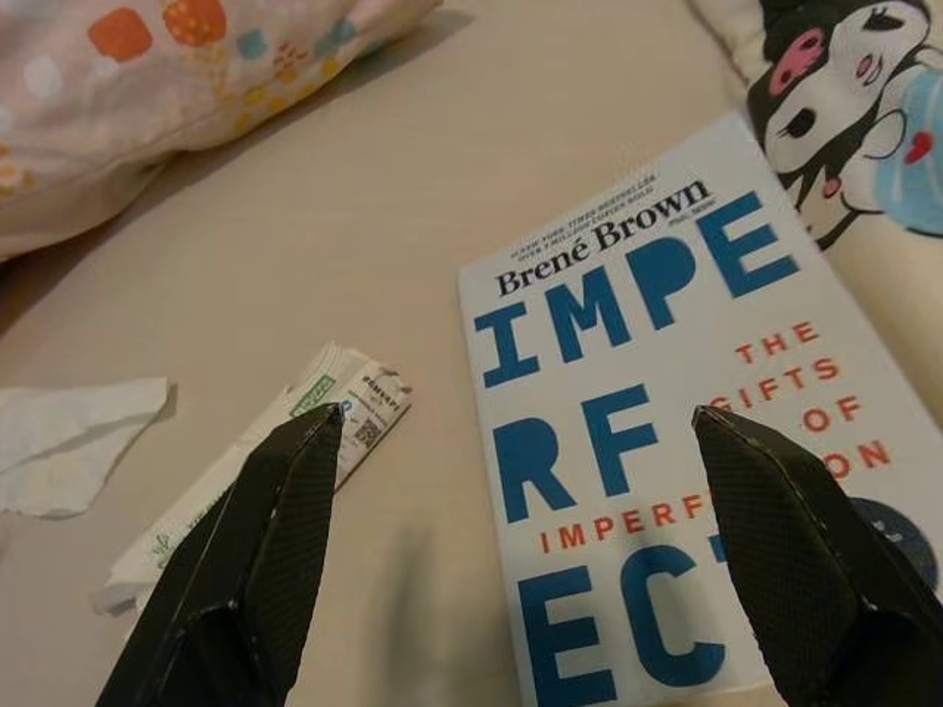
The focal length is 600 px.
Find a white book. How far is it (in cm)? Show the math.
Location: (669, 429)
Edge pixels: (483, 444), (904, 378)
Apparent size = sqrt((904 - 483)**2 + (444 - 378)**2) = 426 px
Actual size ~ 14.2 cm
Depth = focal length * actual size / apparent size = 600 * 14.2 / 426 = 20.0 cm
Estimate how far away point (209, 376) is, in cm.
28.8
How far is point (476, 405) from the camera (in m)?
0.255
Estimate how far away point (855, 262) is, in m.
0.255
